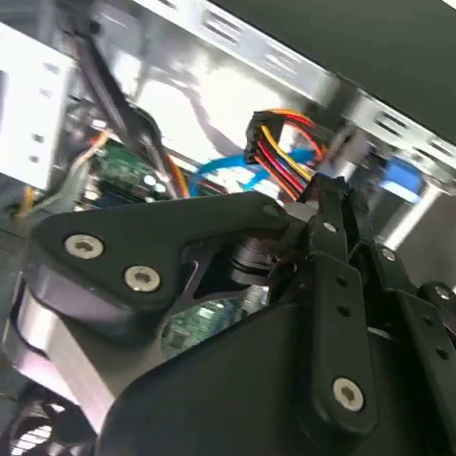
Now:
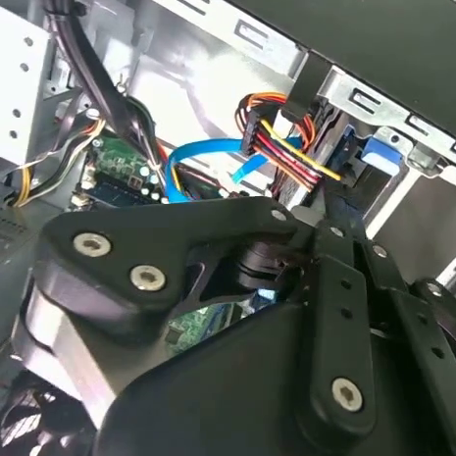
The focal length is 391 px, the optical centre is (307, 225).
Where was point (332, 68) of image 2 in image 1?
[358, 91]
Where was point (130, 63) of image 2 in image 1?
[139, 75]
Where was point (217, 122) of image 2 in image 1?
[222, 130]
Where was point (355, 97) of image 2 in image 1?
[381, 120]
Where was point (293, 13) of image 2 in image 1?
[324, 40]
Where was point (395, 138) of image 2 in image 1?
[418, 158]
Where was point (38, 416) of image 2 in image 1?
[47, 427]
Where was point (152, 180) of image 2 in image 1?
[157, 189]
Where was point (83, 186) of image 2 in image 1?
[87, 196]
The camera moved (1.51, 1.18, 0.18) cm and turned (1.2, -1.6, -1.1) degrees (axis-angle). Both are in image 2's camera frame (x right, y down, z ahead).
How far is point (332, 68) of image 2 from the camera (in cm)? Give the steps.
Same point in image 1: (358, 91)
Lens distortion: small
Corrected for the turn = (358, 91) rotated by (-1.2, 1.6, 1.1) degrees = (371, 101)
Disparity in x = 371 − 332 = 39 px
Pixels from centre = 371 − 307 = 64 px
Depth = (focal length × move right − pixels from centre × move ahead) / disparity = (391 × 1.51 − 64 × 0.18) / 39 = (590.41 − 11.52) / 39 = 578.89 / 39 = 14.8 cm
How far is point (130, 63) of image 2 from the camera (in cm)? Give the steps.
Same point in image 1: (139, 75)
Lens distortion: small
Corrected for the turn = (139, 75) rotated by (-1.2, 1.6, 1.1) degrees = (156, 83)
Disparity in x = 156 − 130 = 26 px
Pixels from centre = 156 − 307 = -151 px
Depth = (focal length × move right − pixels from centre × move ahead) / disparity = (391 × 1.51 − (-151) × 0.18) / 26 = (590.41 − (-27.18)) / 26 = 617.59 / 26 = 23.8 cm
